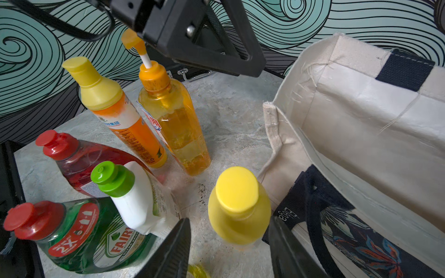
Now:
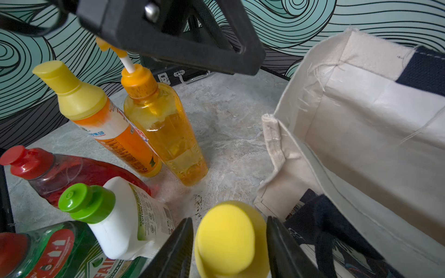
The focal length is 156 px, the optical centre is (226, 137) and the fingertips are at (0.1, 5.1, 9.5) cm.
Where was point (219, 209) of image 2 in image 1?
[231, 169]
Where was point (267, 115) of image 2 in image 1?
[267, 103]
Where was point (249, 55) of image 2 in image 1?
[255, 62]
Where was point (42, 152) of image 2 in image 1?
[70, 136]
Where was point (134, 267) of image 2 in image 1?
[145, 246]
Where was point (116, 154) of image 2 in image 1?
[128, 144]
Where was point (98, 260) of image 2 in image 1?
[116, 235]
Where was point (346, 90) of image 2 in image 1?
[335, 86]
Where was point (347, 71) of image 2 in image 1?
[335, 69]
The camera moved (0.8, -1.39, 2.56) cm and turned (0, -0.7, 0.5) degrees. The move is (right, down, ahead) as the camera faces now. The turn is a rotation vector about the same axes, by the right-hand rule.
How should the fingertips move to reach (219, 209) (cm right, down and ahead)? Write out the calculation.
Match in image 1: (231, 169)
Lens distortion: small
Corrected for the turn = (231, 169) rotated by (0, 0.7, -0.5) degrees = (233, 169)
Disparity in y = 169 − 209 = -40 px
Pixels from centre = 169 − 137 = 32 px
Depth = (focal length × move down − pixels from centre × move ahead) / disparity = (156 × (-1.39) − 32 × 2.56) / (-40) = (-216.84 − 81.92) / (-40) = -298.76 / (-40) = 7.5 cm
Right of the camera ≈ -0.3 cm
Down from the camera ≈ 3.2 cm
Offset = (right, down, depth) − fingertips = (-0.3, 3.2, 7.5) − (0.1, 5.1, 9.5) = (-0.4, -1.9, -2.0) cm
Between the fingers? no
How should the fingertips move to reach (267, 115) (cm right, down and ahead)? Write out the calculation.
Match in image 1: (267, 103)
Lens distortion: small
Corrected for the turn = (267, 103) rotated by (0, 0.7, -0.5) degrees = (269, 103)
Disparity in y = 103 − 115 = -12 px
Pixels from centre = 103 − 137 = -34 px
Depth = (focal length × move down − pixels from centre × move ahead) / disparity = (156 × (-1.39) − (-34) × 2.56) / (-12) = (-216.84 − (-87.04)) / (-12) = -129.8 / (-12) = 10.8 cm
Right of the camera = (x − centre x) × depth / focal length = (267 − 226) × 10.8 / 156 = 2.8 cm
Down from the camera = (y − centre y) × depth / focal length = (115 − 137) × 10.8 / 156 = -1.5 cm
Offset = (right, down, depth) − fingertips = (2.8, -1.5, 10.8) − (0.1, 5.1, 9.5) = (2.7, -6.6, 1.3) cm
Between the fingers? no
